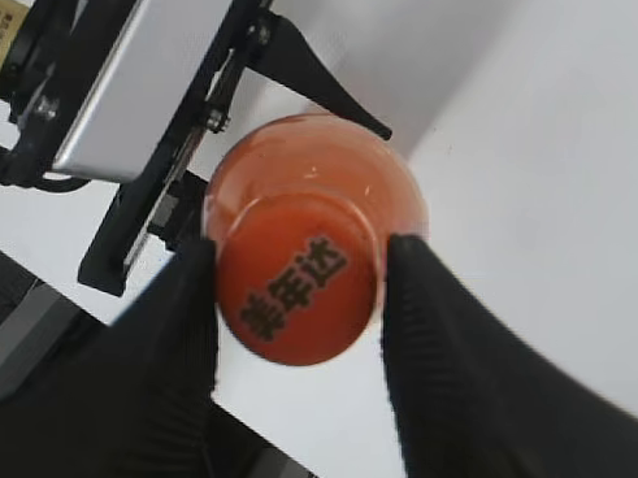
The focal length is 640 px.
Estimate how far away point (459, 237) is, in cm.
34.5
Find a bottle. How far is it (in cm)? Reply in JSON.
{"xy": [308, 198], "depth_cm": 11.3}
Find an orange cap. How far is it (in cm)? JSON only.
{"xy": [299, 274], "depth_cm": 10.9}
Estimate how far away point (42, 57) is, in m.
0.216
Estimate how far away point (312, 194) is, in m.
0.114
